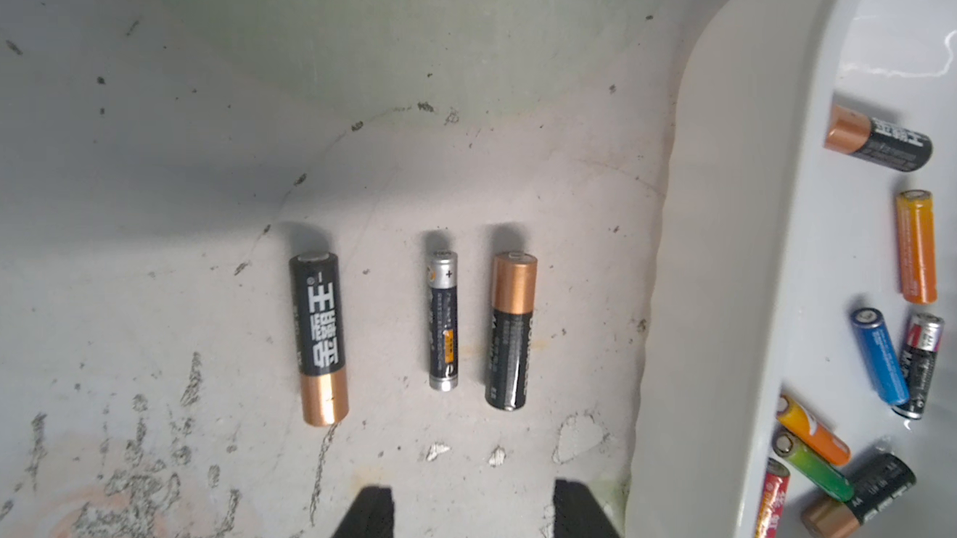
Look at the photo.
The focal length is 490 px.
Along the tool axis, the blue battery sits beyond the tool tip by 93 millimeters.
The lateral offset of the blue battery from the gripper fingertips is 158 millimeters to the right.
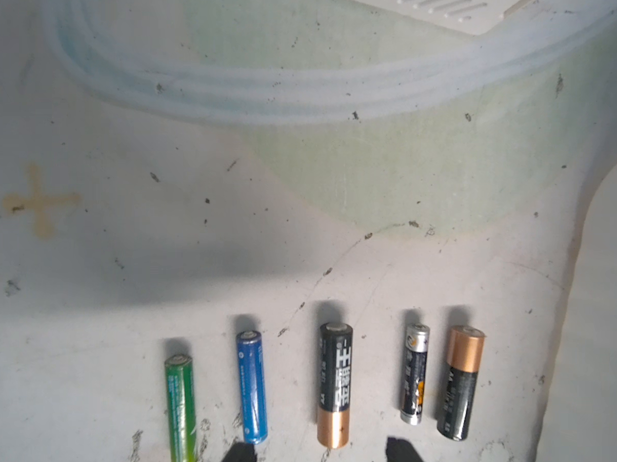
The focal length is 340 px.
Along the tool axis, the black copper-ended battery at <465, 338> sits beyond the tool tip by 58 millimeters.
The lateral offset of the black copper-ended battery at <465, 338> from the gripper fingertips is 64 millimeters to the right.
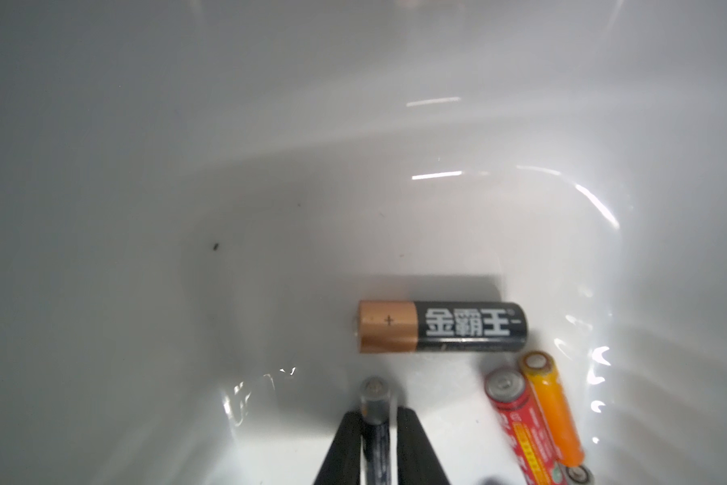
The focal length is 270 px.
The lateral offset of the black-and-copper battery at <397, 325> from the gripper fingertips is 5 millimeters to the right.
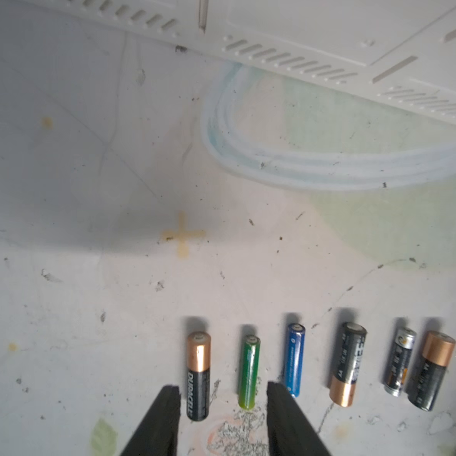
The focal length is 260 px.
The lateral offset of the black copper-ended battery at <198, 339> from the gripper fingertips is 14 millimeters to the left.
